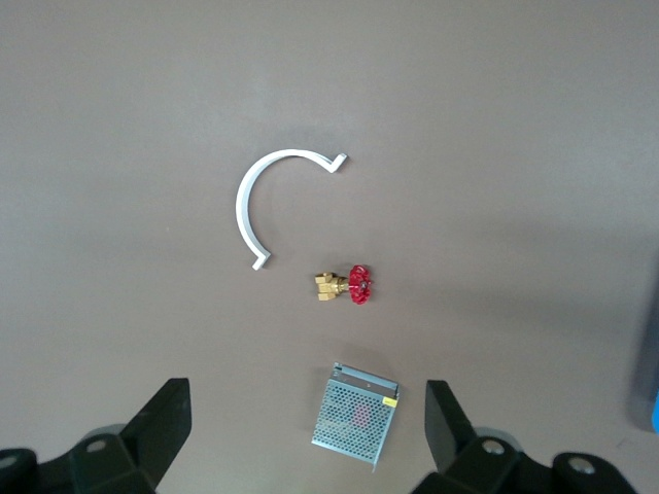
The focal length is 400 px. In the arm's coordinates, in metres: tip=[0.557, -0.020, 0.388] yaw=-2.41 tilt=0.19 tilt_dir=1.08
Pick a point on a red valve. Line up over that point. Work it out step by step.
Red valve: at (360, 282)
Where the gripper would land: (376, 252)
Offset right in the picture ~ -0.019 m
Offset up in the picture ~ -0.034 m
Picture right, in the arm's axes = (cos(yaw), sin(yaw)) = (cos(-2.41), sin(-2.41)) = (-0.744, -0.668)
Picture up, in the arm's axes = (-sin(yaw), cos(yaw)) = (0.668, -0.744)
Move = offset right * picture right + offset up * picture up = -0.019 * (-0.744, -0.668) + (-0.034) * (0.668, -0.744) = (-0.009, 0.038) m
Goal = tip + move = (0.557, -0.020) + (-0.009, 0.038) = (0.548, 0.018) m
Distance to move = sqrt((-0.009)**2 + 0.038**2) = 0.039 m
Already lined up (within 0.02 m)? 0.039 >= 0.02, so no
